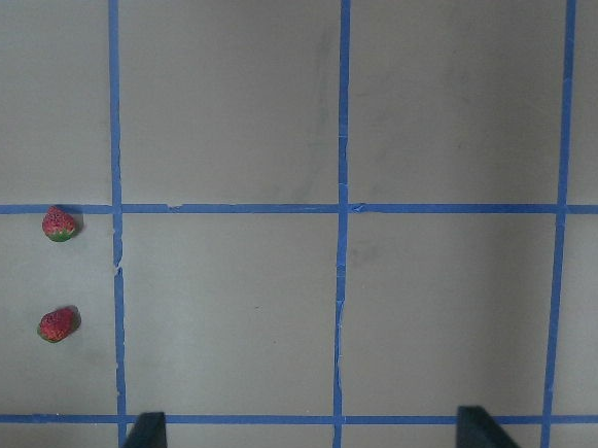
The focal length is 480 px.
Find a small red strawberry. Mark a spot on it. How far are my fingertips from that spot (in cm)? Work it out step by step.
Where the fingertips would meet: at (308, 421), depth ≈ 16.0 cm
Small red strawberry: at (59, 226), depth ≈ 49.5 cm
Ahead = object depth − fingertip depth = 49.5 − 16.0 = 33.5 cm
Right of the fingertips ≈ -23.3 cm
Down from the fingertips ≈ -8.2 cm
Distance = √(ahead² + right² + down²) = √(33.5² + (-23.3)² + (-8.2)²) = 41.6 cm
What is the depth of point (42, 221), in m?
0.499
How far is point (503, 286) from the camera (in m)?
0.526
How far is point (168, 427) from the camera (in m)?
0.543
